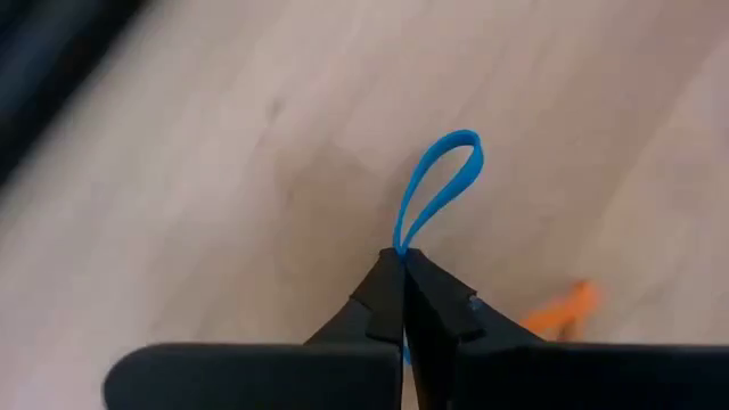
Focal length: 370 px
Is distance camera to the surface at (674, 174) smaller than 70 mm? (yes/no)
no
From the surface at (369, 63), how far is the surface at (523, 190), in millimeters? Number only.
66
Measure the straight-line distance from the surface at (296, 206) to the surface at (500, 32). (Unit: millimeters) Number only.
87
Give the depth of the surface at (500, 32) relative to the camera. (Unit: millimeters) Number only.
120
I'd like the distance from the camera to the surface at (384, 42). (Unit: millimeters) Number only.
114
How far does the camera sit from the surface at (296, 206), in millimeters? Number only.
112
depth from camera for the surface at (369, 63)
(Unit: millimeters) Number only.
114
